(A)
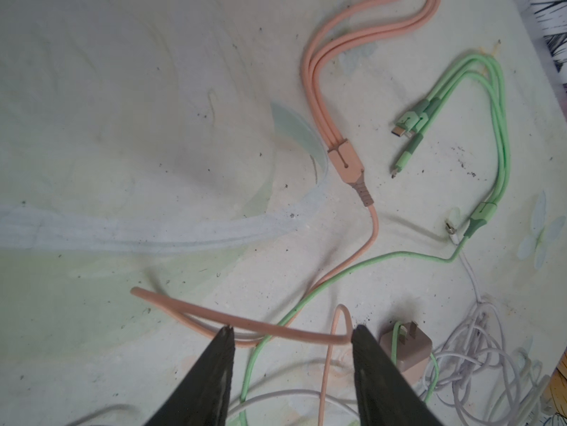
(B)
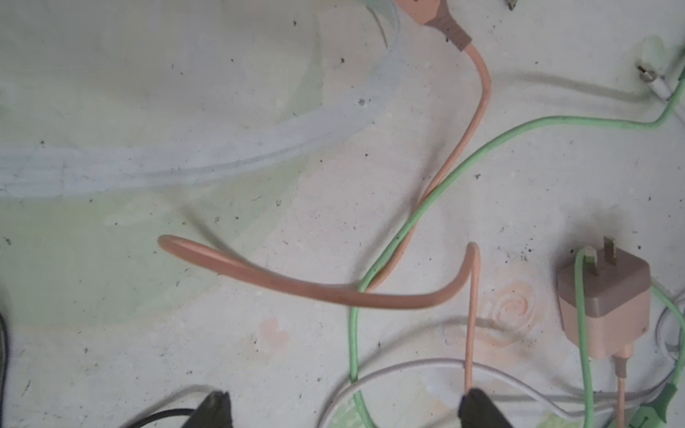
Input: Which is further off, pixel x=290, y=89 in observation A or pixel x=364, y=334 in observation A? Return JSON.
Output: {"value": "pixel x=290, y=89 in observation A"}
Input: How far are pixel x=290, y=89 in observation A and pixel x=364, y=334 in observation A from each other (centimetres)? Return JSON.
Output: {"value_cm": 12.5}
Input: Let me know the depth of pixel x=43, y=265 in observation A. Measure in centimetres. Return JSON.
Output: {"value_cm": 12.0}
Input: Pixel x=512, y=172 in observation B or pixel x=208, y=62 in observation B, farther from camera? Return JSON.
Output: {"value": "pixel x=512, y=172 in observation B"}
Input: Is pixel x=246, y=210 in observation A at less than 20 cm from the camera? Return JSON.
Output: {"value": true}
